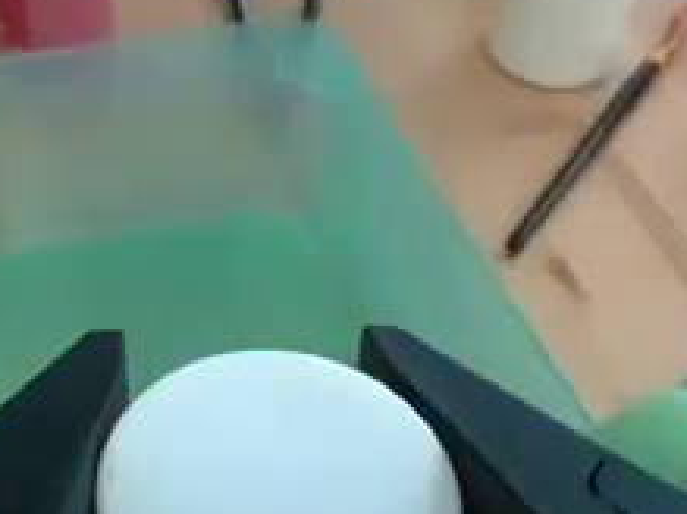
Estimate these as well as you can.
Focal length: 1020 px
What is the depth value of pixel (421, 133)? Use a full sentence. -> From the look of it, pixel (421, 133) is 38.5cm from the camera.
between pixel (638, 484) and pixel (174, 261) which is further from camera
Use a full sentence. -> In this photo, of pixel (638, 484) and pixel (174, 261), the more distant one is pixel (174, 261).
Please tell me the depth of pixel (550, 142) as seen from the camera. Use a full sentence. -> The picture puts pixel (550, 142) at a depth of 38.8cm.
